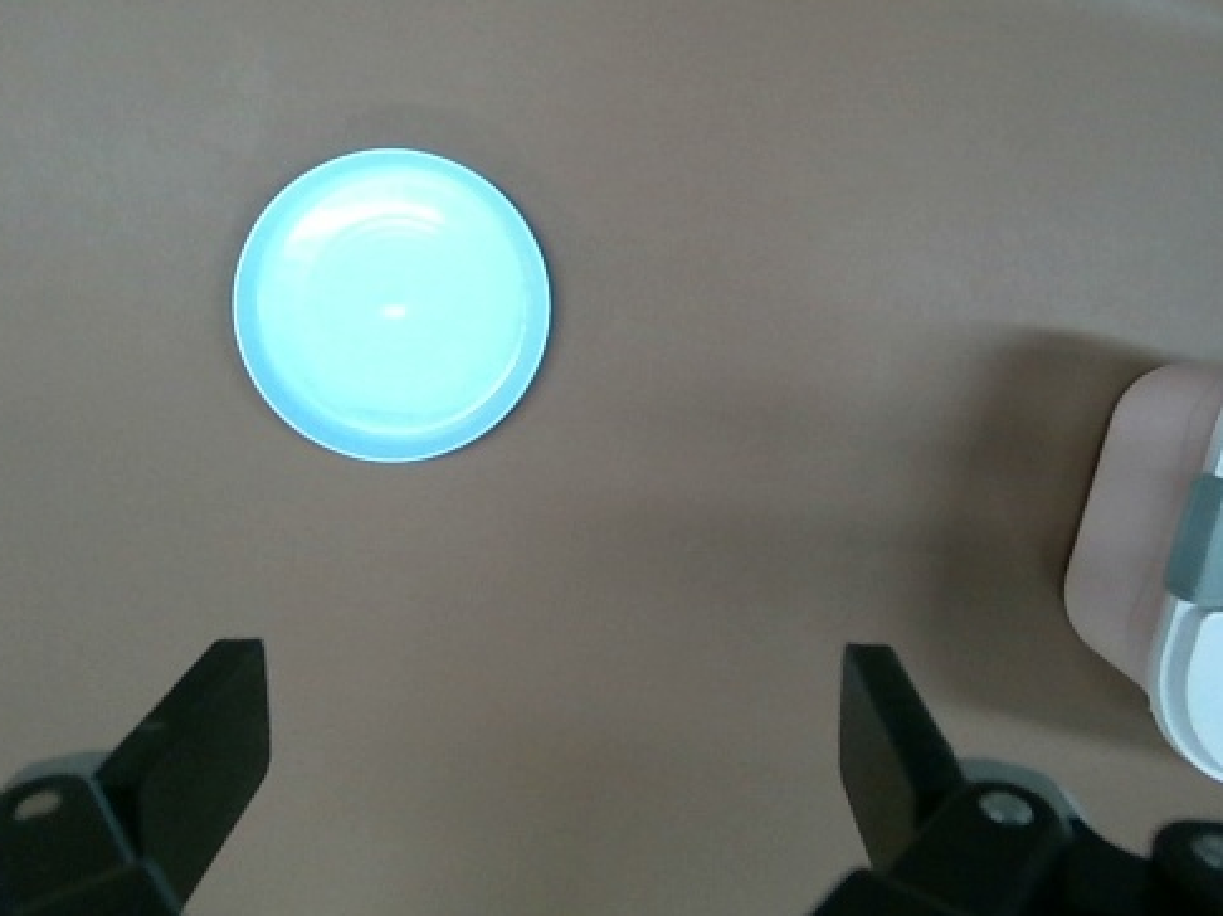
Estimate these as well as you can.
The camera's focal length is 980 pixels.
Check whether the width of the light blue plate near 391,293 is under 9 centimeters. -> No
